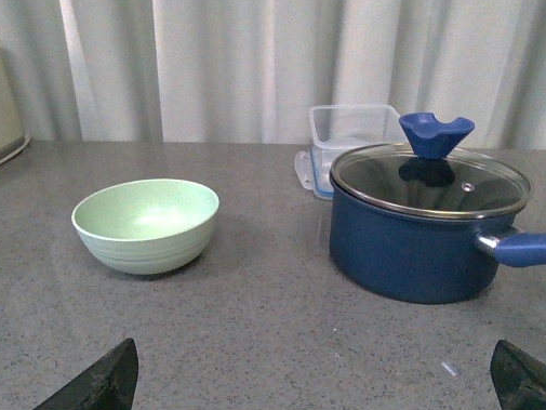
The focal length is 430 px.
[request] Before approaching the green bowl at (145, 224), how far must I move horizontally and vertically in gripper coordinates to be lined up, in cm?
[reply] 14.4 cm to the left / 13.4 cm down
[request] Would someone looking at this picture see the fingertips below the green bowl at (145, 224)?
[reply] yes
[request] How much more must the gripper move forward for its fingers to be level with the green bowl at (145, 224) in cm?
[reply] approximately 33.9 cm
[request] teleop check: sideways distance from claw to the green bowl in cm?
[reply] 14.4 cm to the left
